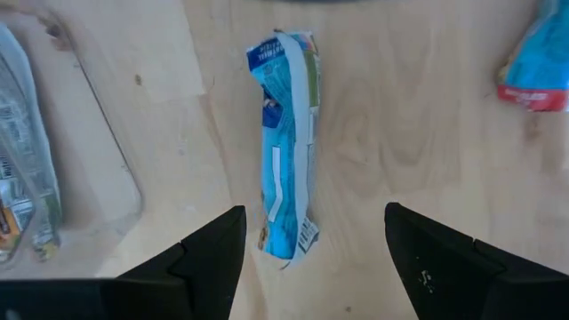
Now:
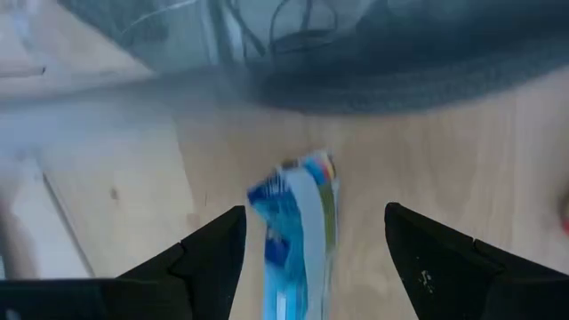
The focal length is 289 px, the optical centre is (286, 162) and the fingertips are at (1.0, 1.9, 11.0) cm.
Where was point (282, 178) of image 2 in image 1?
[274, 39]
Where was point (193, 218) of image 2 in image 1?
[204, 99]
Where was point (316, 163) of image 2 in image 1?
[301, 37]
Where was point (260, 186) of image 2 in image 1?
[257, 47]
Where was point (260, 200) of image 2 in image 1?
[257, 66]
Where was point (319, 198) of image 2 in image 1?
[304, 60]
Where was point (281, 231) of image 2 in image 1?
[275, 91]
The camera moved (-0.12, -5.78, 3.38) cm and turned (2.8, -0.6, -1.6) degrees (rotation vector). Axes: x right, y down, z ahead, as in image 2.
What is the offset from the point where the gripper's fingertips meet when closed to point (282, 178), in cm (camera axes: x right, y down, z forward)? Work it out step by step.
Match in image 1: (274, 39)
Lens distortion: small
Without the rotation = (274, 39) rotated by (-2.8, 0.6, 1.6) degrees = (280, 55)
Parallax in y = 55 − 178 = -123 px
Pixels from centre = 55 − 162 = -107 px
Depth = (focal length × move down − pixels from centre × move ahead) ÷ parallax = (289 × (-5.78) − (-107) × 3.38) ÷ (-123) = (-1670.42 − (-361.66)) ÷ (-123) = -1308.76 ÷ (-123) = 10.6 cm
Right of the camera = (x − centre x) × depth ÷ focal length = (282 − 286) × 10.6 ÷ 289 = -0.1 cm
Down from the camera = (y − centre y) × depth ÷ focal length = (178 − 162) × 10.6 ÷ 289 = 0.6 cm
From the fingertips = (right, down, depth) − fingertips = (-0.1, 0.6, 10.6) − (1.0, 1.9, 11.0) = (-1.1, -1.3, -0.4) cm
Between the fingers? maybe
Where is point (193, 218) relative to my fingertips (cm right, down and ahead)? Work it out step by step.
Match in image 1: (204, 99)
Lens distortion: small
Without the rotation = (204, 99) rotated by (-2.8, 0.6, 1.6) degrees = (210, 112)
Parallax in y = 112 − 218 = -106 px
Pixels from centre = 112 − 162 = -50 px
Depth = (focal length × move down − pixels from centre × move ahead) ÷ parallax = (289 × (-5.78) − (-50) × 3.38) ÷ (-106) = (-1670.42 − (-169)) ÷ (-106) = -1501.42 ÷ (-106) = 14.2 cm
Right of the camera = (x − centre x) × depth ÷ focal length = (193 − 286) × 14.2 ÷ 289 = -4.6 cm
Down from the camera = (y − centre y) × depth ÷ focal length = (218 − 162) × 14.2 ÷ 289 = 2.8 cm
From the fingertips = (right, down, depth) − fingertips = (-4.6, 2.8, 14.2) − (1.0, 1.9, 11.0) = (-5.6, 0.9, 3.2) cm
Between the fingers? no
